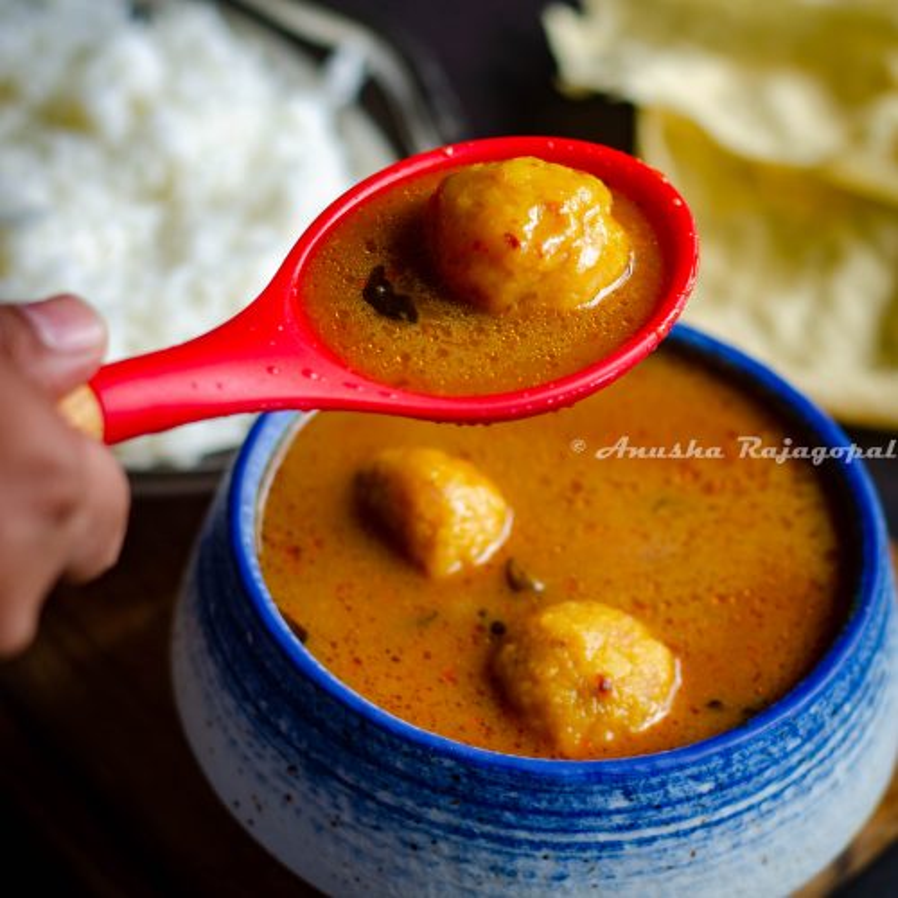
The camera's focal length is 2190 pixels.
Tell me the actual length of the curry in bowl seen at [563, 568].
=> Approximately 4.6 in.
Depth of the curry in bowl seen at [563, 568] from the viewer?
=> Approximately 17.3 in.
